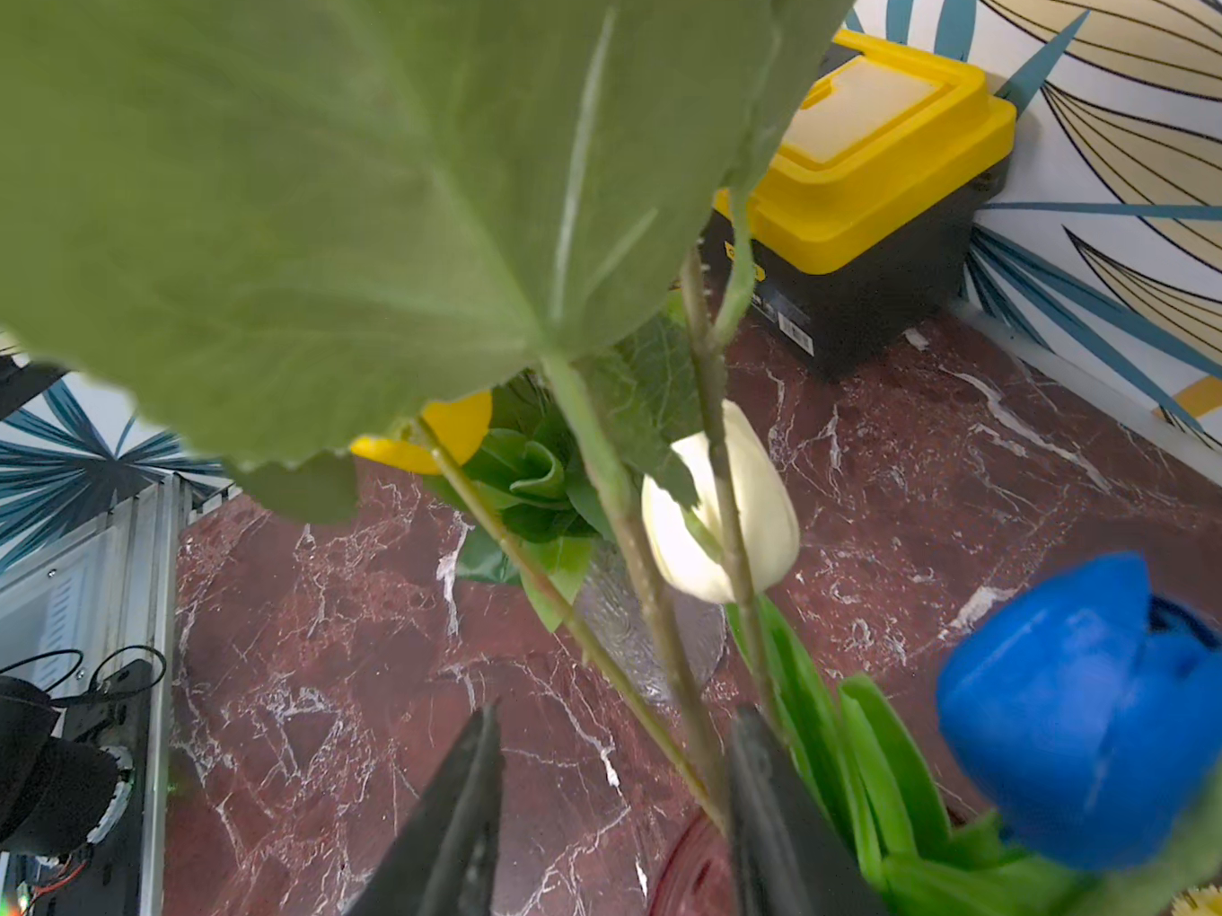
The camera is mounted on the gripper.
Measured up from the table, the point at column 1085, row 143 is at 5.4 in.
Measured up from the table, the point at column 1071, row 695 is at 12.1 in.
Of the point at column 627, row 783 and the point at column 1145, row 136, the point at column 627, row 783 is lower.
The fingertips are 12.2 in off the table.
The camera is 16.2 in above the table.
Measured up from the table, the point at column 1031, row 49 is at 7.1 in.
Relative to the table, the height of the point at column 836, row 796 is 9.3 in.
